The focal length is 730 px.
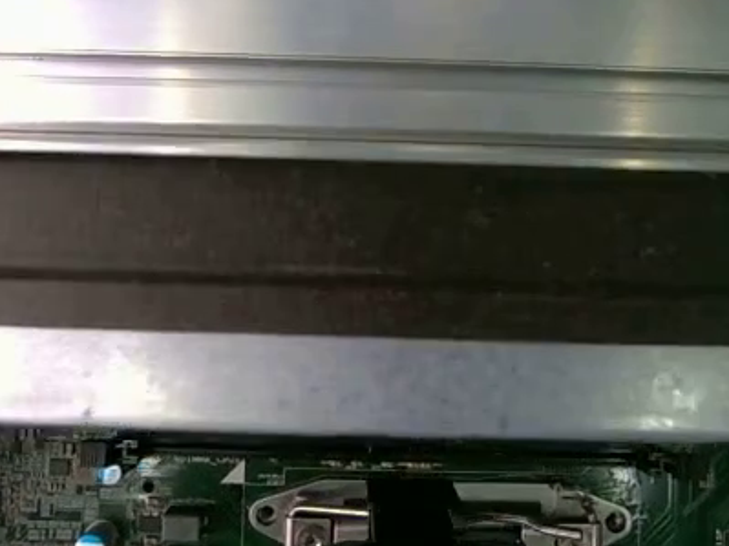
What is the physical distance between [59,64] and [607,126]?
167 millimetres

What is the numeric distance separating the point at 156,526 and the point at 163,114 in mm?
117

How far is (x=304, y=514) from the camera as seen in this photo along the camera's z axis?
0.640 feet

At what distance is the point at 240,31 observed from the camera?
0.217 meters

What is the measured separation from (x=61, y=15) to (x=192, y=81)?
46mm

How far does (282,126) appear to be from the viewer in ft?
0.707

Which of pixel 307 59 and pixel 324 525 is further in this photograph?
pixel 307 59

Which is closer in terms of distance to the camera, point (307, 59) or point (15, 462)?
point (15, 462)

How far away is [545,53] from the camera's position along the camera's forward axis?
0.712 feet

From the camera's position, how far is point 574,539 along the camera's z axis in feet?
0.636

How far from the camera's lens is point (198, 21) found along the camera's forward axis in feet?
0.712

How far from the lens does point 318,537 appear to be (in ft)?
0.632

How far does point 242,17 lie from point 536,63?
9.1 centimetres

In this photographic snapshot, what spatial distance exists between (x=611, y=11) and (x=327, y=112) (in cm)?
9.3

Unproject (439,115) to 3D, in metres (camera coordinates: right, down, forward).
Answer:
(0.022, -0.047, 0.215)

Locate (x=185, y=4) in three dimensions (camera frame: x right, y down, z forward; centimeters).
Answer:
(-5.5, -8.3, 21.7)

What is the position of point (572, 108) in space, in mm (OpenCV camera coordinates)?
(63, -50, 214)

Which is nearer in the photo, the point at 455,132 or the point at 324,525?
the point at 324,525

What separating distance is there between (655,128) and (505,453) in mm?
105

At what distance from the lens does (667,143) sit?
0.700 feet

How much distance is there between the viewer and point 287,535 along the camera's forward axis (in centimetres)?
19.3
